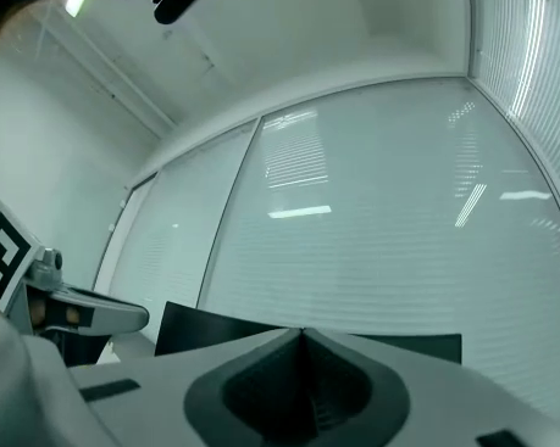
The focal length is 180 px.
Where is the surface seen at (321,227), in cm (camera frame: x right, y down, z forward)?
(12.5, 1.1, 54.6)

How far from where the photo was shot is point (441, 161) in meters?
0.441

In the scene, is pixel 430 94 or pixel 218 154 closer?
pixel 430 94

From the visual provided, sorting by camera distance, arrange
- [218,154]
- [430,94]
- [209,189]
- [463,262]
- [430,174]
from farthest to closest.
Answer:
1. [218,154]
2. [209,189]
3. [430,94]
4. [430,174]
5. [463,262]

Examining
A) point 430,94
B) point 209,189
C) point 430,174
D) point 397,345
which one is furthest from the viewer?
point 209,189

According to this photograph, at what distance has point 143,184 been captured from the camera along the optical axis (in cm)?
208.3

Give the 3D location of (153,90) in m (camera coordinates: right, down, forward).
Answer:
(-1.911, -1.968, 2.184)

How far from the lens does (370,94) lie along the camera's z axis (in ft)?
2.513

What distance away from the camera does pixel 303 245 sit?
1.796 feet

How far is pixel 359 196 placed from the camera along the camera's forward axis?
53.1cm

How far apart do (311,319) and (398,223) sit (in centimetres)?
34.4

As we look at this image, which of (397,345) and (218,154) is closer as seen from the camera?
(397,345)

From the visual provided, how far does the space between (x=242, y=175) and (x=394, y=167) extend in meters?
0.673

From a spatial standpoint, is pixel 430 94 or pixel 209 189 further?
pixel 209 189

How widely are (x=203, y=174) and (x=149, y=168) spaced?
1.510 m

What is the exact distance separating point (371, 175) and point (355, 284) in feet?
1.146

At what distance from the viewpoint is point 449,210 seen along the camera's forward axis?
37.1 centimetres

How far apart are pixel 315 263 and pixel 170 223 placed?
0.965m

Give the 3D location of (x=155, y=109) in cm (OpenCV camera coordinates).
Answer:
(-197.4, -179.7, 241.9)

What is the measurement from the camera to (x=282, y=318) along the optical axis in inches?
18.47

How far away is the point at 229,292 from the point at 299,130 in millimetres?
786

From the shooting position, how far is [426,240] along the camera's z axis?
1.227ft

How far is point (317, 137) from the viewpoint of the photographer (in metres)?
0.770
